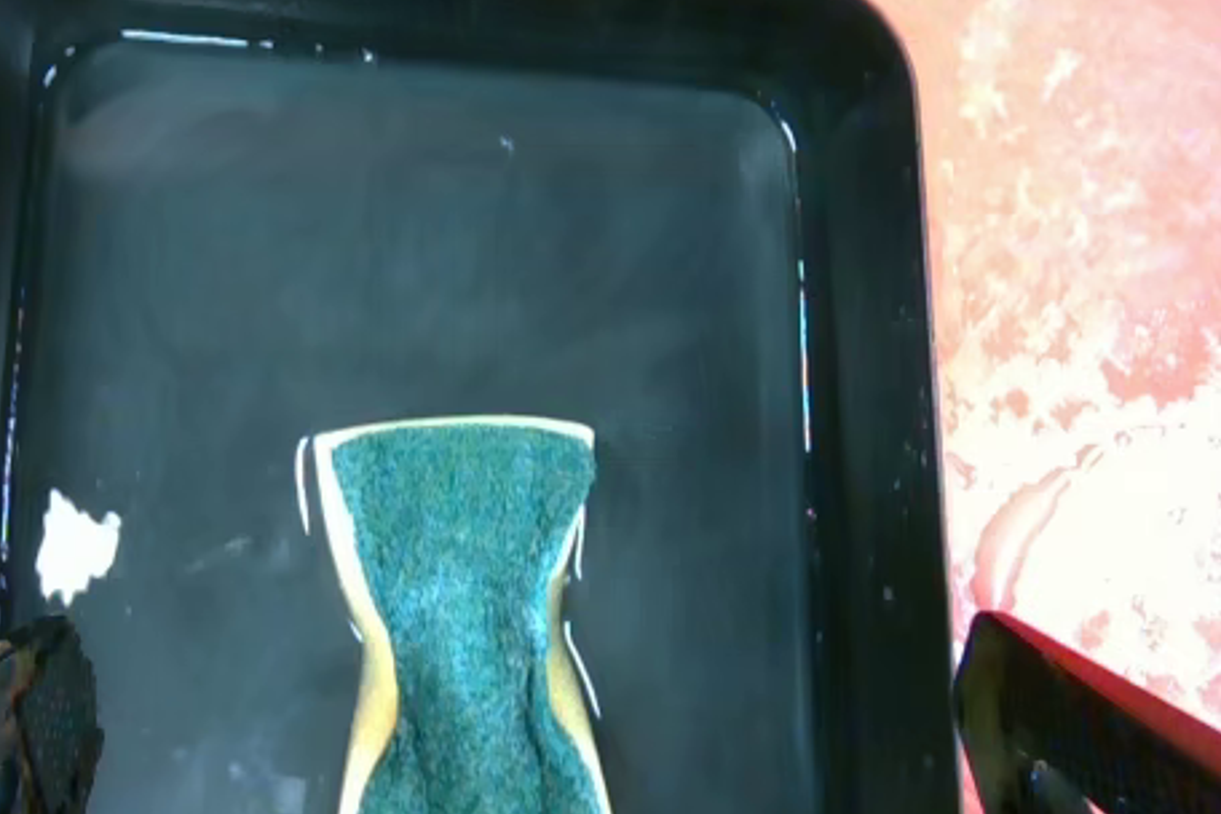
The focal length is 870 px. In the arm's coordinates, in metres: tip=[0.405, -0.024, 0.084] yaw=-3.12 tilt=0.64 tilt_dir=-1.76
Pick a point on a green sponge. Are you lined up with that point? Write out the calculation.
Green sponge: pixel (464, 622)
Going straight down, the gripper lands at: (465, 600)
Offset right in the image ~ 0.000 m
Offset up in the image ~ -0.003 m
Image right, in the arm's axes = (cos(yaw), sin(yaw)) = (cos(-3.12), sin(-3.12)) = (-1.000, -0.022)
Image up, in the arm's axes = (-sin(yaw), cos(yaw)) = (0.022, -1.000)
Move = offset right * image right + offset up * image up = 0.000 * (-1.000, -0.022) + (-0.003) * (0.022, -1.000) = (0.000, 0.003) m
Goal = tip + move = (0.405, -0.024) + (0.000, 0.003) = (0.405, -0.021) m
Length of the move = sqrt(0.000**2 + 0.003**2) = 0.003 m
Lined up (within 0.02 m)? 0.003 < 0.02, so yes
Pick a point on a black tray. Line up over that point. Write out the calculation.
Black tray: pixel (419, 194)
Going straight down, the gripper lands at: (465, 600)
Offset right in the image ~ -0.010 m
Offset up in the image ~ 0.086 m
Image right, in the arm's axes = (cos(yaw), sin(yaw)) = (cos(-3.12), sin(-3.12)) = (-1.000, -0.022)
Image up, in the arm's axes = (-sin(yaw), cos(yaw)) = (0.022, -1.000)
Move = offset right * image right + offset up * image up = -0.010 * (-1.000, -0.022) + 0.086 * (0.022, -1.000) = (0.012, -0.086) m
Goal = tip + move = (0.405, -0.024) + (0.012, -0.086) = (0.417, -0.110) m
Length of the move = sqrt(0.012**2 + (-0.086)**2) = 0.087 m
Already lined up (within 0.02 m)? 0.087 >= 0.02, so no
